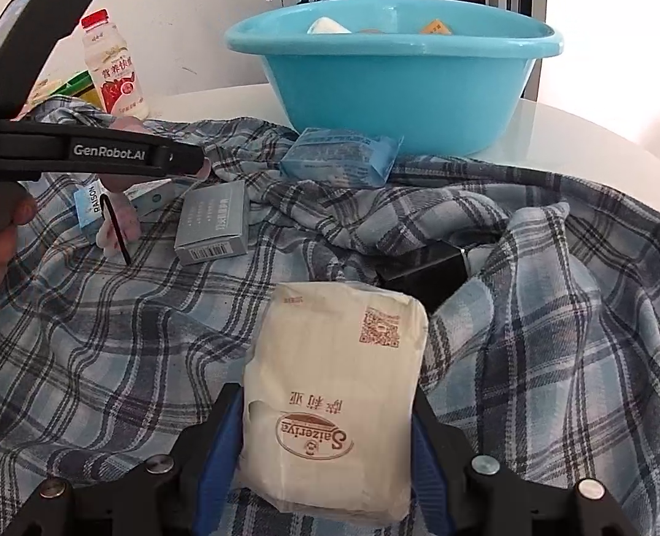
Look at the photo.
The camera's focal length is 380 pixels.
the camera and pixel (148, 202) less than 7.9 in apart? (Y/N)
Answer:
N.
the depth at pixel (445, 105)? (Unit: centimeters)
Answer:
24.1
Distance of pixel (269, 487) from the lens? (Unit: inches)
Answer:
3.8
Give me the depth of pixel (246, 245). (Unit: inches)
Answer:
9.7
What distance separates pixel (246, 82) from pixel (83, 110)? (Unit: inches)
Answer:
55.2
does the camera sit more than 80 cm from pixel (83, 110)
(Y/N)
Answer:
N.
